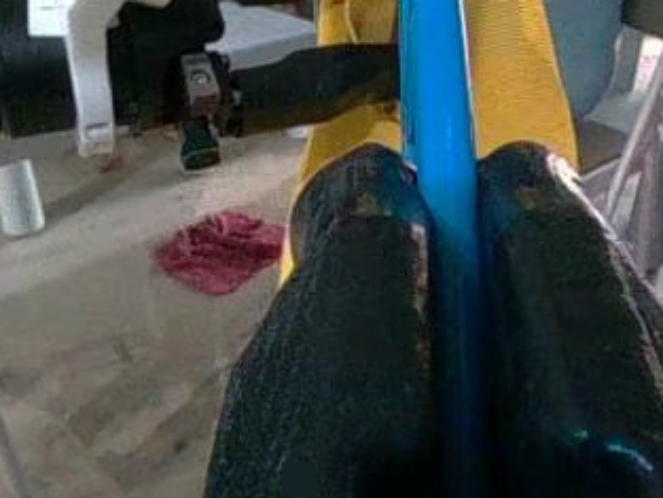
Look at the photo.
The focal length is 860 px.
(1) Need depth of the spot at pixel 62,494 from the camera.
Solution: About 116.5 centimeters.
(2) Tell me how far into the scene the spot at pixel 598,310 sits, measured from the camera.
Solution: About 6.5 centimeters.
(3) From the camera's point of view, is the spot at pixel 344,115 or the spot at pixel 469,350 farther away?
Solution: The spot at pixel 344,115.
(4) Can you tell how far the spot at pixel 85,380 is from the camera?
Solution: About 134.3 centimeters.
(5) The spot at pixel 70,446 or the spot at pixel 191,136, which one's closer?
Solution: The spot at pixel 191,136.
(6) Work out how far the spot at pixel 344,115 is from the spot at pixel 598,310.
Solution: About 22.1 centimeters.
